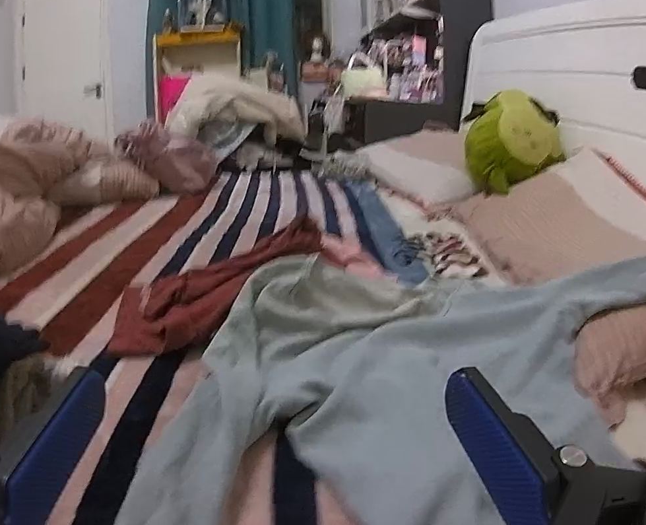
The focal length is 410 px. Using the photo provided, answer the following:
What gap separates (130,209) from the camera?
95.7cm

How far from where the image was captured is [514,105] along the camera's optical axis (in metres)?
0.864

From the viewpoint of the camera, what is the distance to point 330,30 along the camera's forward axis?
280.8 centimetres

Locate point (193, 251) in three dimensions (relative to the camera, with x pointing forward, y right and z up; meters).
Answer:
(0.717, -0.238, 0.019)

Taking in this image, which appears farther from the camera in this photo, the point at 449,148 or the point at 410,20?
the point at 410,20

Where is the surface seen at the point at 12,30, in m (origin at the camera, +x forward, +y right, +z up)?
(2.281, -2.615, 2.029)

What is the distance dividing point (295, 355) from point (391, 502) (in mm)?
207

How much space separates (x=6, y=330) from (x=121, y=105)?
10.169ft

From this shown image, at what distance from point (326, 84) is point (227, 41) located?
0.841 metres

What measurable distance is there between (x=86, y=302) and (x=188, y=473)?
0.374 meters

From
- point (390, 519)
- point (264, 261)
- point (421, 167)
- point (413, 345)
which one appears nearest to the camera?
point (390, 519)

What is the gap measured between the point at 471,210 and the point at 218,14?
8.333ft

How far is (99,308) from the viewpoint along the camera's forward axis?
495mm

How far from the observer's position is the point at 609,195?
2.250 ft

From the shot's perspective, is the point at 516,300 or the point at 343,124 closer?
the point at 516,300

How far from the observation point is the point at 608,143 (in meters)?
0.773

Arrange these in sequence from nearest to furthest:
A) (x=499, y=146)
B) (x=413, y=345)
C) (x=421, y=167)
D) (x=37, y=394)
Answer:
(x=37, y=394)
(x=413, y=345)
(x=499, y=146)
(x=421, y=167)

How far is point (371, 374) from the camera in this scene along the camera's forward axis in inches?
14.52

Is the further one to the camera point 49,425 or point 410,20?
point 410,20

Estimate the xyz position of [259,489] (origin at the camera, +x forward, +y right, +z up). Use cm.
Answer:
(26.3, -4.3, -16.8)

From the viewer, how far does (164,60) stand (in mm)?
2543

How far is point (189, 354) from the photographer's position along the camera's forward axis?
41.7cm

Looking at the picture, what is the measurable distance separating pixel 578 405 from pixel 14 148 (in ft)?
3.224
